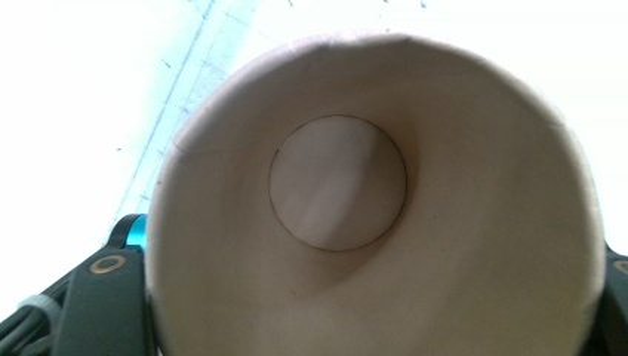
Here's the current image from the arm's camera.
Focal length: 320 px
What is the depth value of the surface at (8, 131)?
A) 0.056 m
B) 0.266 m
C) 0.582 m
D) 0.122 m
D) 0.122 m

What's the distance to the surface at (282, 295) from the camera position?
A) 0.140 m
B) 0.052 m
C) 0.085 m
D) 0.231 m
C) 0.085 m

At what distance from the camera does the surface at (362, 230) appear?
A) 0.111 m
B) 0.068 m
A) 0.111 m

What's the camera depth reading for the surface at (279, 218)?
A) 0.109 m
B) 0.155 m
A) 0.109 m

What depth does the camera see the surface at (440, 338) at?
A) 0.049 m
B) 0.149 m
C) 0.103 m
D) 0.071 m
D) 0.071 m

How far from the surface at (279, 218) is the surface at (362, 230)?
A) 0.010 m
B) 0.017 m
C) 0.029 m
C) 0.029 m

